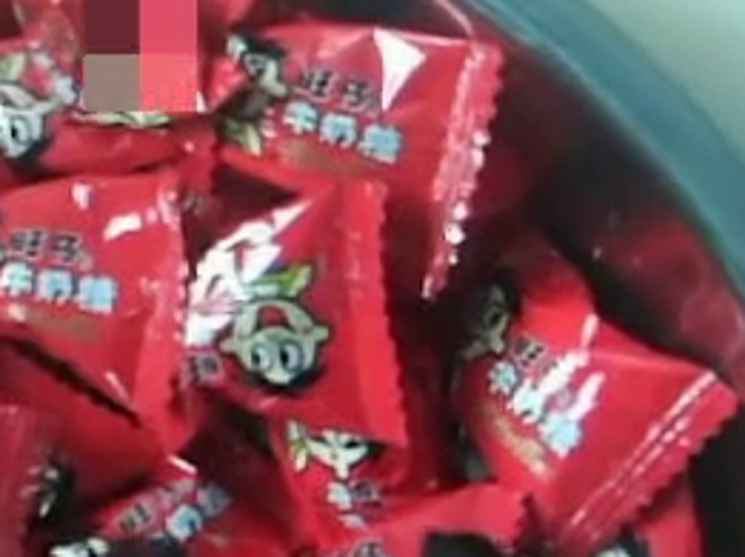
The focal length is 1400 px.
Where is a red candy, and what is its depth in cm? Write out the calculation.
Pixel: (583, 418)
Edge pixels: (472, 320), (663, 487)
Size in the image = sqrt((663 - 472)^2 + (487 - 320)^2) = 254 px
Real size: about 3.0 cm
Distance = focal length * real size / size in the image = 1400 * 3.0 / 254 = 16.5 cm
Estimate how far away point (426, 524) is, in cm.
16.4
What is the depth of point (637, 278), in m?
0.170
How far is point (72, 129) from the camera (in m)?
0.183
